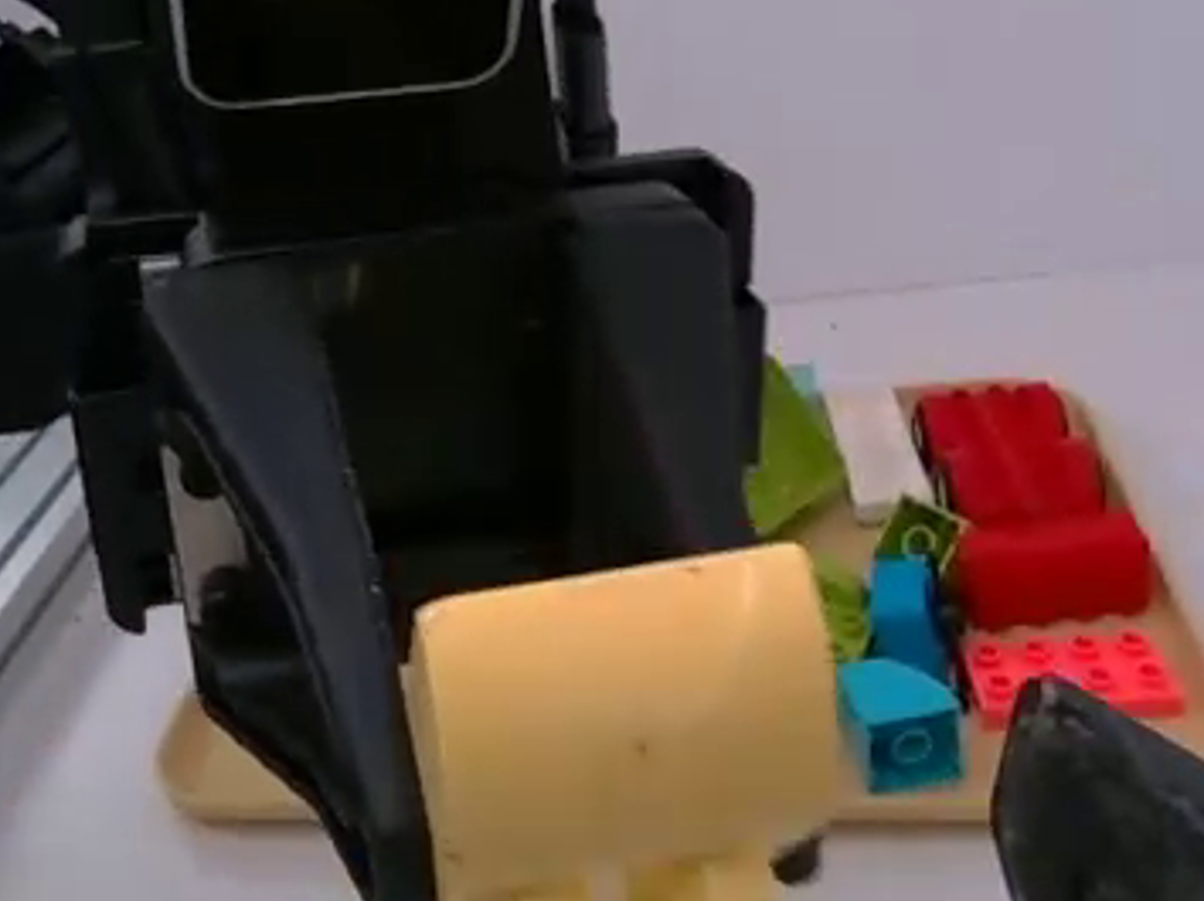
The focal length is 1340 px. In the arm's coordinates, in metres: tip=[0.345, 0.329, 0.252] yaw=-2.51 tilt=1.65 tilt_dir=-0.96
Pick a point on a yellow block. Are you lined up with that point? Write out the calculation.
Yellow block: pixel (637, 725)
Going straight down, the gripper lands at: (428, 812)
Offset right in the picture ≈ 0.017 m
Offset up in the picture ≈ 0.004 m
Picture right, in the arm's axes = (cos(yaw), sin(yaw)) = (cos(-2.51), sin(-2.51)) = (-0.807, -0.590)
Picture up, in the arm's axes = (-sin(yaw), cos(yaw)) = (0.590, -0.807)
Move = offset right × picture right + offset up × picture up = 0.017 × (-0.807, -0.590) + 0.004 × (0.590, -0.807) = (-0.011, -0.013) m
Target = tip + move = (0.345, 0.329) + (-0.011, -0.013) = (0.334, 0.316) m
Distance to move = √((-0.011)² + (-0.013)²) = 0.017 m
Lined up (within 0.02 m)? 0.017 < 0.02, so yes
